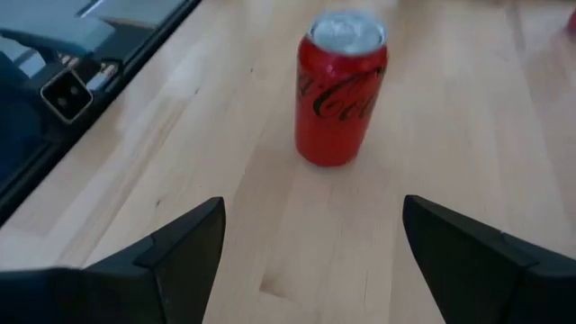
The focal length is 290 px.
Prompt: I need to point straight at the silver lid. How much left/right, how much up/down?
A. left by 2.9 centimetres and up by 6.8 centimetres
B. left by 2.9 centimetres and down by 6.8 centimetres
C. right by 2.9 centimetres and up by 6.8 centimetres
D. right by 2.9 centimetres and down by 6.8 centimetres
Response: C

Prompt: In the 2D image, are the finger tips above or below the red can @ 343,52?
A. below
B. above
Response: A

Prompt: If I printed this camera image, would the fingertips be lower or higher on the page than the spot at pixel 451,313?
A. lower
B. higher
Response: B

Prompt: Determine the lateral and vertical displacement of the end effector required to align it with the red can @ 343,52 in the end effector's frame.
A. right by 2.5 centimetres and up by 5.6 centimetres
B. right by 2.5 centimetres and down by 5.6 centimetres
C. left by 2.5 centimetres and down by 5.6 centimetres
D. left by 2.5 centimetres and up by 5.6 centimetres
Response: A

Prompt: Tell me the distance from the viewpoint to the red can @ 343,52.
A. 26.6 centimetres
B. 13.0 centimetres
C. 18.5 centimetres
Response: C

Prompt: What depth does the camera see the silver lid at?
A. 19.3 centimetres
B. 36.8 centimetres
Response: A

